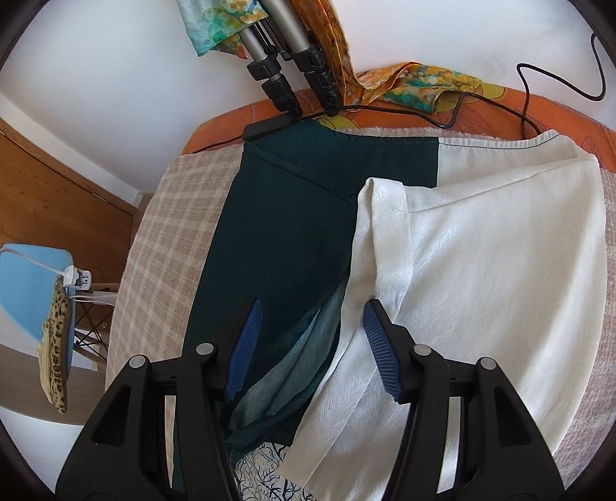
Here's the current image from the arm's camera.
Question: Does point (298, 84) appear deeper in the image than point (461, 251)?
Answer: Yes

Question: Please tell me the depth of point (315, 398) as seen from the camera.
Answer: The depth is 10.9 centimetres.

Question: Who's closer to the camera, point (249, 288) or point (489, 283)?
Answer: Point (489, 283), it seems.

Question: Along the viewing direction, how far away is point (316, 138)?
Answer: Roughly 18.2 centimetres.

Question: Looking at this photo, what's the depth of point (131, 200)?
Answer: 120.1 centimetres, roughly.

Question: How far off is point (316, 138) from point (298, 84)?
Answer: My estimate is 13.1 centimetres.

